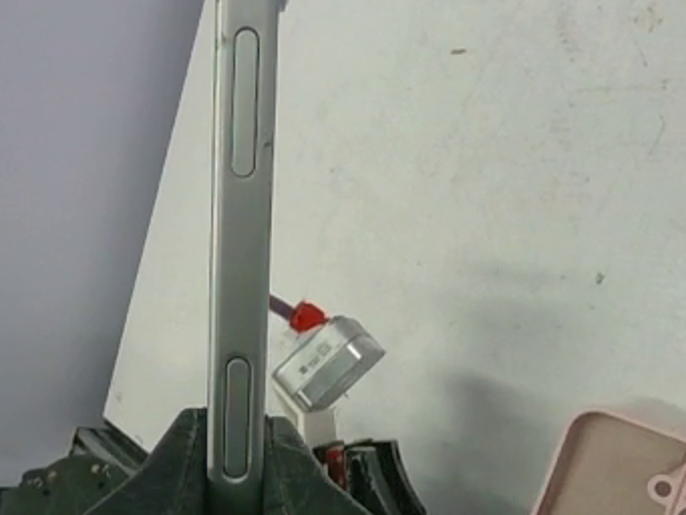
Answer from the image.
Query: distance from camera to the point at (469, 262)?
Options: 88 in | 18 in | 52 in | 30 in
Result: 18 in
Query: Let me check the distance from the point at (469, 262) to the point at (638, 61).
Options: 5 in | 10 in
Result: 5 in
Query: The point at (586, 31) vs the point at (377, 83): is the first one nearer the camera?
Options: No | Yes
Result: Yes
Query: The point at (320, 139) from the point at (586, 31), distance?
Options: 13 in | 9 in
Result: 9 in
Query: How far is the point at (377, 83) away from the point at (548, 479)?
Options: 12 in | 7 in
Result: 12 in
